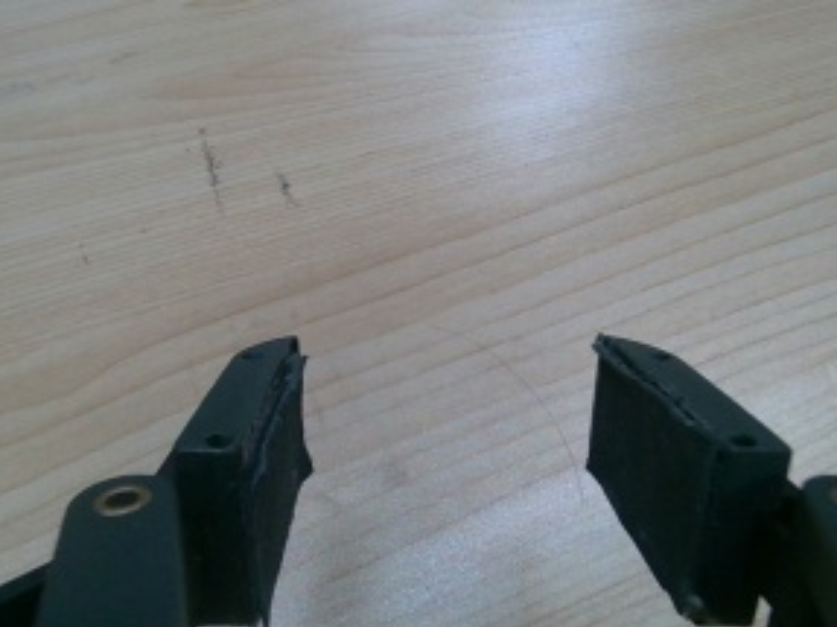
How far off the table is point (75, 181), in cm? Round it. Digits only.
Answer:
0
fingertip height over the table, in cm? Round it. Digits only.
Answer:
4
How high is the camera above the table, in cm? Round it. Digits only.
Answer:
14
